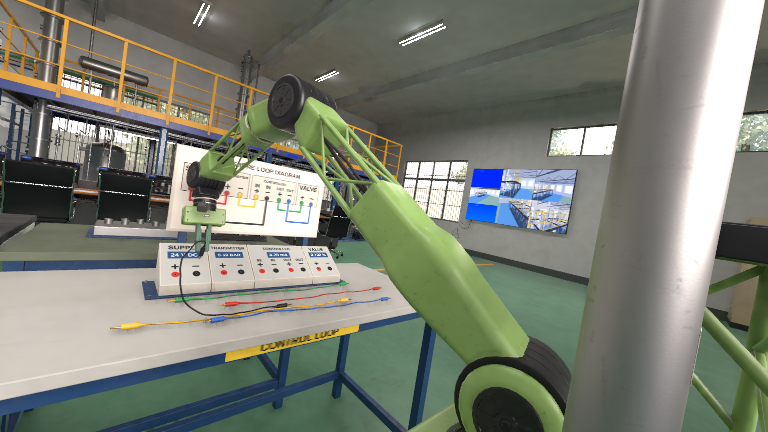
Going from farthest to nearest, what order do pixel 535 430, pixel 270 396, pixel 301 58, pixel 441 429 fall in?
pixel 301 58 > pixel 270 396 > pixel 441 429 > pixel 535 430

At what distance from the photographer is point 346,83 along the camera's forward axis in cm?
947.0

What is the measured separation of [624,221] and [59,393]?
0.834m

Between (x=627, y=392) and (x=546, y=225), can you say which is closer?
(x=627, y=392)

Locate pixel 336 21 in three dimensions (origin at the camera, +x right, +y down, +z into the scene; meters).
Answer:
(-0.958, -3.924, 5.764)

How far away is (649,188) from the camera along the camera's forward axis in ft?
0.511

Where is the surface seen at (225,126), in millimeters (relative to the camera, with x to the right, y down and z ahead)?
(-5229, -2953, 9427)

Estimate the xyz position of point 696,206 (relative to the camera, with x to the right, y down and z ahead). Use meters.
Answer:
(0.160, -0.005, 0.146)

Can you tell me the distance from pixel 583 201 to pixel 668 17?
876.9cm

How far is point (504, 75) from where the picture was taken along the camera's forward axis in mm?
7401

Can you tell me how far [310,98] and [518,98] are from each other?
959.4 cm

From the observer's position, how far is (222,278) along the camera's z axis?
932 millimetres

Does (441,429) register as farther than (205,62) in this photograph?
No

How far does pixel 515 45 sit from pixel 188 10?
24.625ft

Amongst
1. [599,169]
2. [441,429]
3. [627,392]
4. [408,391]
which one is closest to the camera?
[627,392]

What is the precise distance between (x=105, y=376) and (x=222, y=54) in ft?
35.221

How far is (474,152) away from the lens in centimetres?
978.6

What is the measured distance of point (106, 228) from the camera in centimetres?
119.6

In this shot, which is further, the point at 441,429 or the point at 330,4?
the point at 330,4

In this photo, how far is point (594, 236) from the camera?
7.129 metres

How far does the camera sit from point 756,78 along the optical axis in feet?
18.064

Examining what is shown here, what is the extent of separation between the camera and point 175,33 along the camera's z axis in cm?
791.2

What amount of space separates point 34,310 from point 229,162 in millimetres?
549
